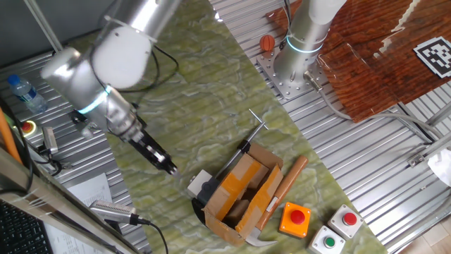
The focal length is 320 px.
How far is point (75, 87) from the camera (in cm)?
72.0
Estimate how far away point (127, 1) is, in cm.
62.7
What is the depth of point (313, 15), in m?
0.934
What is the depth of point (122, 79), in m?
0.647
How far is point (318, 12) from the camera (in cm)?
91.9
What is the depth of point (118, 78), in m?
0.644
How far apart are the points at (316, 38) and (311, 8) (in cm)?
12.9
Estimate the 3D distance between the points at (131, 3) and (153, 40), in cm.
8.0
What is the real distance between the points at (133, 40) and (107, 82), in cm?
9.9
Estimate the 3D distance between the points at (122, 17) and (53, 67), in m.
0.197
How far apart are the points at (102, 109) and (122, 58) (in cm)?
18.5
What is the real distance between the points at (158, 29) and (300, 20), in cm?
51.4
